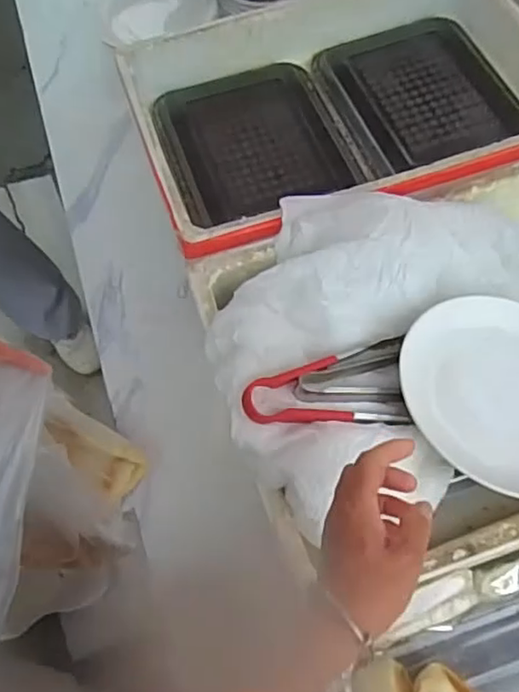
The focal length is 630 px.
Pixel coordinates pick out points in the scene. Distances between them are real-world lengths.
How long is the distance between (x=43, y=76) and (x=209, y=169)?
44.6cm

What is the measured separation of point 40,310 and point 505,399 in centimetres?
111.4

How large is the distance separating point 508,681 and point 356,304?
0.39 m

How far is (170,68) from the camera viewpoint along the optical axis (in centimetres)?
98.5

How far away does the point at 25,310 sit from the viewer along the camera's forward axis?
143.6 cm

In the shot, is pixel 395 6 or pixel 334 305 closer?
pixel 334 305

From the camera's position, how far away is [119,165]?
974 millimetres

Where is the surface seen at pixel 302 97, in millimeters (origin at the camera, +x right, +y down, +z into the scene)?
(66, -387, 986)

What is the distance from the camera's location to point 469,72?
0.97m

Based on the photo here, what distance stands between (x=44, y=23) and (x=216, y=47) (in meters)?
0.38

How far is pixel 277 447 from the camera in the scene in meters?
0.58

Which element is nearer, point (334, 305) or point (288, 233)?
point (334, 305)

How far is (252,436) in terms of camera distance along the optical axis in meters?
0.59

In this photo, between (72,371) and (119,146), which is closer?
(119,146)

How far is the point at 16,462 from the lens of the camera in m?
0.46

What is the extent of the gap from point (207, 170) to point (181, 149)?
76mm

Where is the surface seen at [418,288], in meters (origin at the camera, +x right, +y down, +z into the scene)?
(0.172, -0.062, 0.686)

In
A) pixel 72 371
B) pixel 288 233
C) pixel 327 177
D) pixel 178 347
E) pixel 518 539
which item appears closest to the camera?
pixel 518 539

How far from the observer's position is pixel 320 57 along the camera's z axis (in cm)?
102.3

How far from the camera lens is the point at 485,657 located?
611 millimetres

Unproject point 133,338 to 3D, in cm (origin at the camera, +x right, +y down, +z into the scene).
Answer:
(-16.8, -1.0, 83.6)

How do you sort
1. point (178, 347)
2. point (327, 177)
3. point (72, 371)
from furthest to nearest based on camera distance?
point (72, 371)
point (327, 177)
point (178, 347)

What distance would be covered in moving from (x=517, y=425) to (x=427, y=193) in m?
0.31
